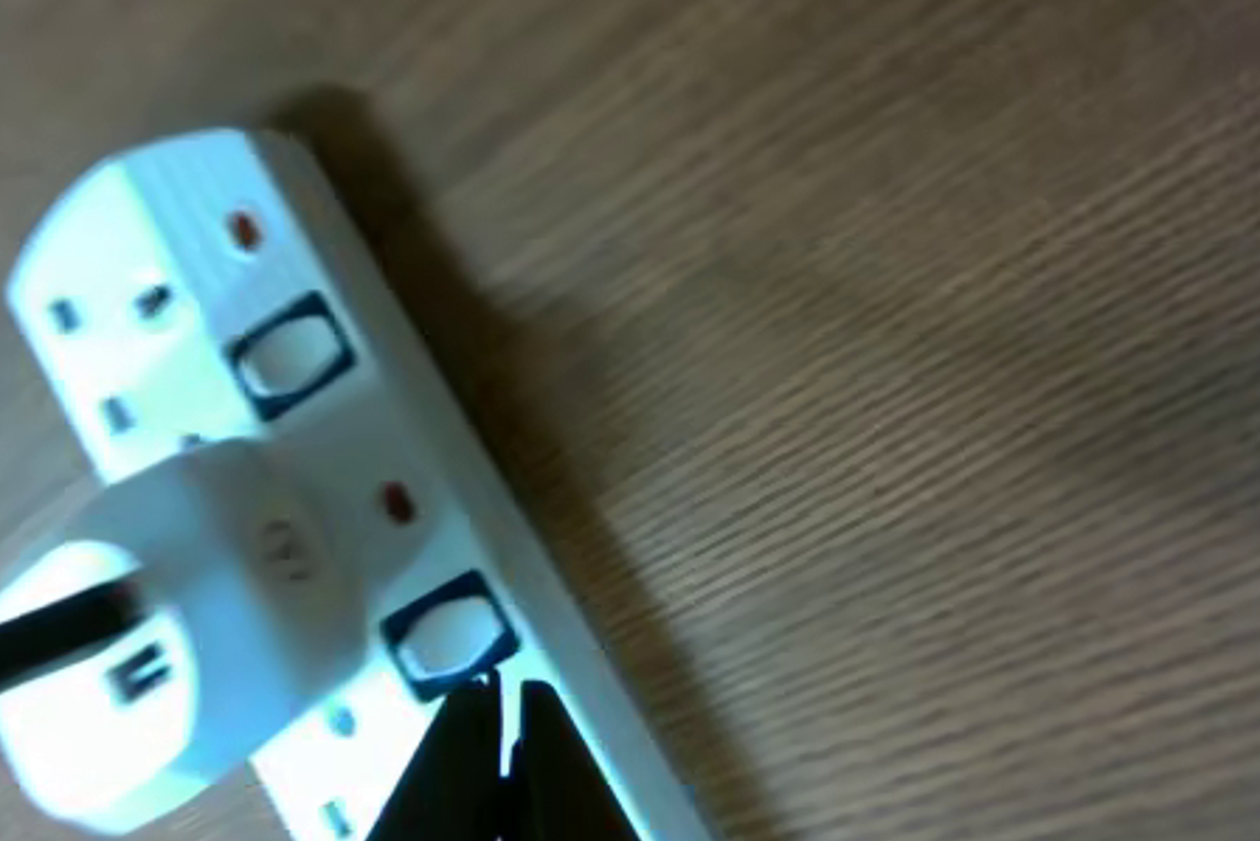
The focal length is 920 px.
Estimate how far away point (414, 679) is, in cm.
15.0
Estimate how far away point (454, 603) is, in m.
0.15
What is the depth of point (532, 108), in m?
0.15
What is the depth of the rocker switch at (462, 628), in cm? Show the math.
Real span ≈ 2.0 cm
Opposite edges: (398, 664), (501, 607)
Apparent span = √((501 - 398)² + (664 - 607)²) = 118 px
Depth = focal length · real span / apparent span = 920 · 2.0 / 118 = 15.6 cm
